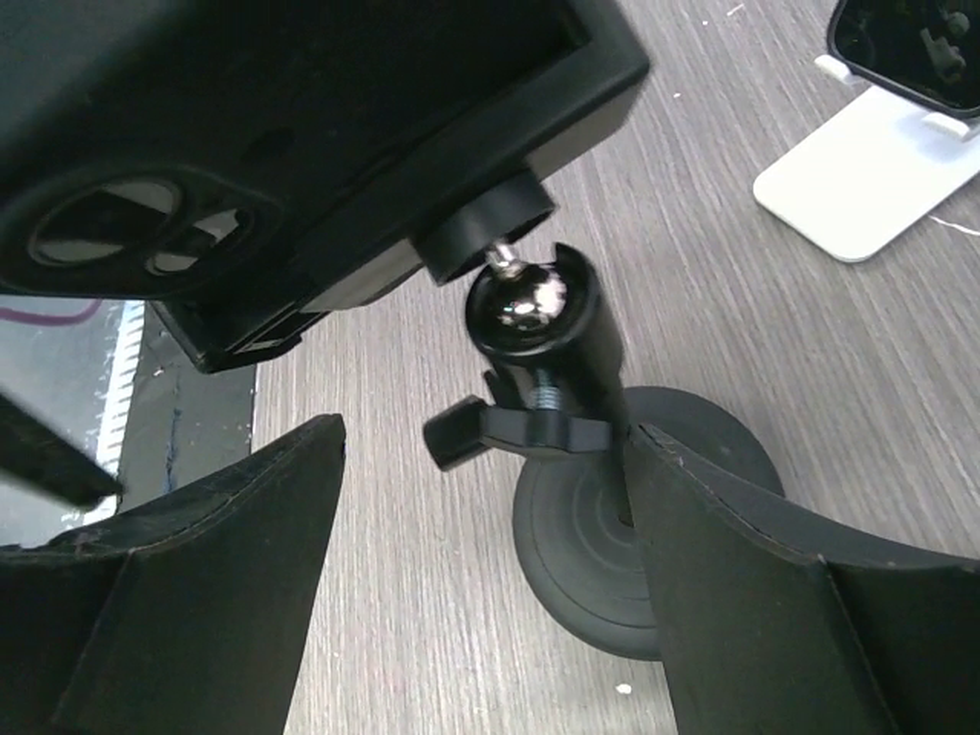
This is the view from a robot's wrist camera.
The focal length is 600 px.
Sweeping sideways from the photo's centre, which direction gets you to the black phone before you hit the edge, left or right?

Right.

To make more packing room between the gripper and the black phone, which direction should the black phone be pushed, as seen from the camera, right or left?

Right.

